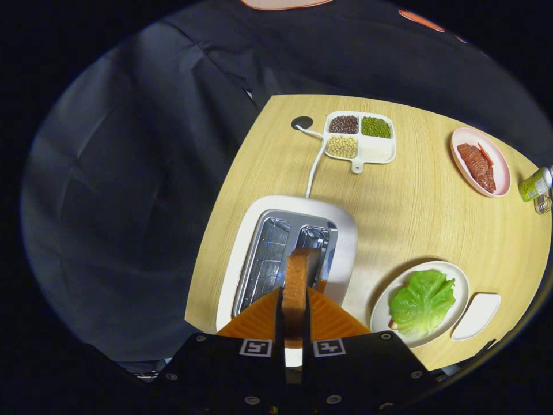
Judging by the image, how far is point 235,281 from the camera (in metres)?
0.19

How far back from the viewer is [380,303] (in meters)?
0.24

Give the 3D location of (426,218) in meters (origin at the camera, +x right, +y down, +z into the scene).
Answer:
(0.273, 0.021, 0.266)

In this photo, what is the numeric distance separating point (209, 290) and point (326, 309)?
36.4 centimetres

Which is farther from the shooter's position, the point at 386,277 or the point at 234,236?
the point at 234,236

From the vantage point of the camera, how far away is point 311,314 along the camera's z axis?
94 millimetres

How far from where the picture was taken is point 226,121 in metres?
0.75

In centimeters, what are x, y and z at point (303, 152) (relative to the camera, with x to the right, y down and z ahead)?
(5.9, -14.3, 40.6)

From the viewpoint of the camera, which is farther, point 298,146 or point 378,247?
point 298,146

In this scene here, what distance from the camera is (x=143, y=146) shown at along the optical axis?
0.54 m

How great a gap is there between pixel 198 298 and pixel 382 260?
41.8cm

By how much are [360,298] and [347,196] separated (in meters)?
0.21

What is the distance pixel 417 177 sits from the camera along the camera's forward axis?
29.6 cm

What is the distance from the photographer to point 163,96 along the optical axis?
49.8 cm

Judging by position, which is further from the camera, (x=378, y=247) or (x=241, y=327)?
(x=378, y=247)

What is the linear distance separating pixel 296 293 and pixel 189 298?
0.42 meters

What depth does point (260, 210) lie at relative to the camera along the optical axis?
0.669 feet

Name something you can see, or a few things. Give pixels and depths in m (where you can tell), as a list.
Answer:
- greens (421, 302): 0.198 m
- small tray (478, 316)
- toaster (286, 250)
- tabletop (410, 214): 0.281 m
- plate (460, 285)
- bread slice (296, 282): 0.114 m
